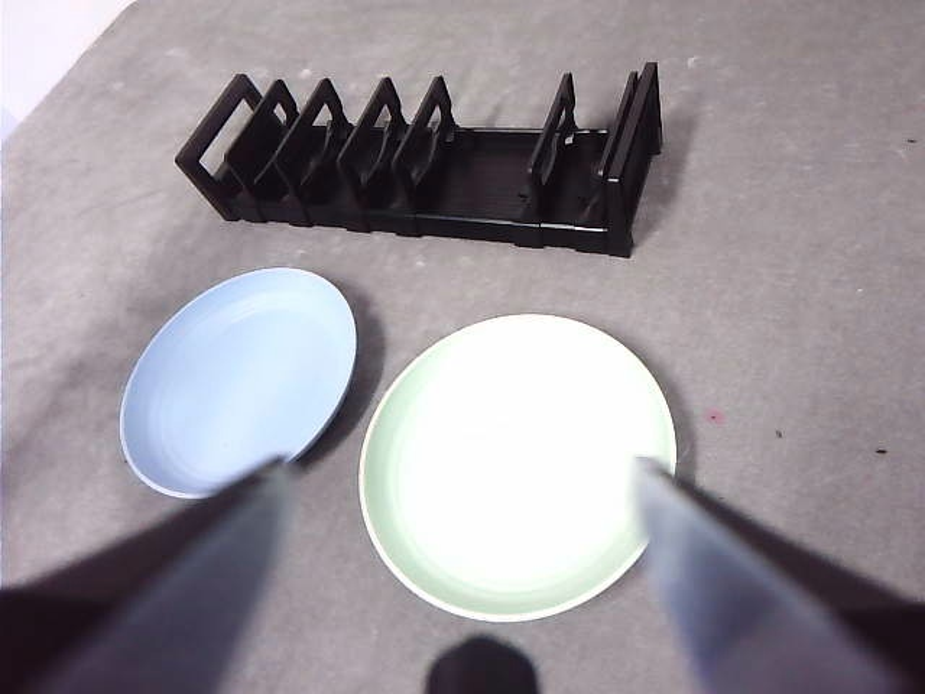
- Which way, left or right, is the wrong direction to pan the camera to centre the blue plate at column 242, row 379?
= right
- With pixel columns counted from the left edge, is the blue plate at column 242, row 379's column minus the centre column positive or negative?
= negative
